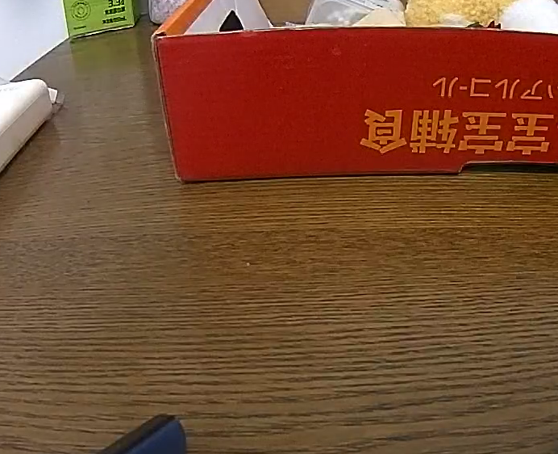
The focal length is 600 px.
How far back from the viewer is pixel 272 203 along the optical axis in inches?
10.26

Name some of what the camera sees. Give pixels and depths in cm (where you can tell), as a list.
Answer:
- clear plastic container (350, 0)
- orange-red cardboard box (467, 117): 24.9 cm

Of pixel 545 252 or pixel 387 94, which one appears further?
pixel 387 94

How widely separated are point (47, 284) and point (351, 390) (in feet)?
0.431

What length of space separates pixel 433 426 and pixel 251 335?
0.220 feet

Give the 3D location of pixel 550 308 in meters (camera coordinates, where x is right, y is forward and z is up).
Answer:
(0.092, 0.189, -0.027)

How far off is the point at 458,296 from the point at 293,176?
0.349ft

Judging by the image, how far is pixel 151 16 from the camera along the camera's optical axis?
57.6 cm

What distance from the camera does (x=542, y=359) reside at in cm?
17.0

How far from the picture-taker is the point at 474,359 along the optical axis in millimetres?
174

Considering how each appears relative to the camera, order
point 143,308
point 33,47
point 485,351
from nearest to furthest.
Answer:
1. point 485,351
2. point 143,308
3. point 33,47

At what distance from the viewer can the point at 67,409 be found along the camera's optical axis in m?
0.174

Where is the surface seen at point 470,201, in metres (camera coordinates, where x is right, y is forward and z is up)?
(0.081, 0.249, 0.012)

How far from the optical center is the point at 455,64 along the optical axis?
0.770 feet

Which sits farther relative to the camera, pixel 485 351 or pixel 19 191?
pixel 19 191

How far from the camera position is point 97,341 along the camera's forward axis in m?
0.199

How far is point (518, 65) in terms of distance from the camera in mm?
231

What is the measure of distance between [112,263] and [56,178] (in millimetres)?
98
